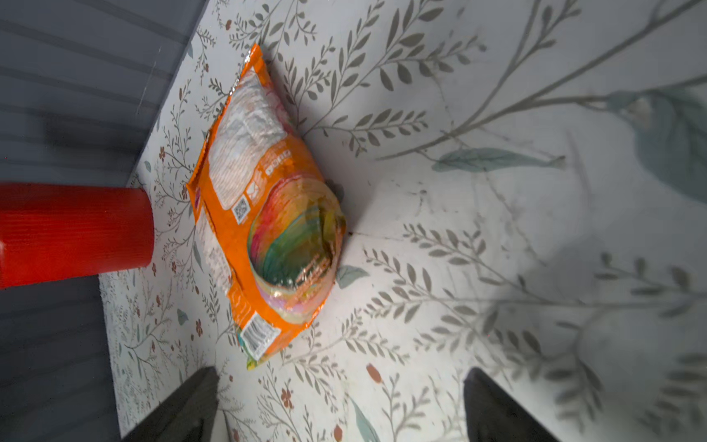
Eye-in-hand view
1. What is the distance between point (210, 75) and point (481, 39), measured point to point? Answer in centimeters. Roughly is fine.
roughly 22cm
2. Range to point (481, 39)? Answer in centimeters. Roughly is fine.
roughly 11cm
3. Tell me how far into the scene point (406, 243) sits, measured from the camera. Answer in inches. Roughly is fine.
roughly 5in
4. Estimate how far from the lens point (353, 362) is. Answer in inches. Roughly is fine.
roughly 6in
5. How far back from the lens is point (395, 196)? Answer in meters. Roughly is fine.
roughly 0.13m
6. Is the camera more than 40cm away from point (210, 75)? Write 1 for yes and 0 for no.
0
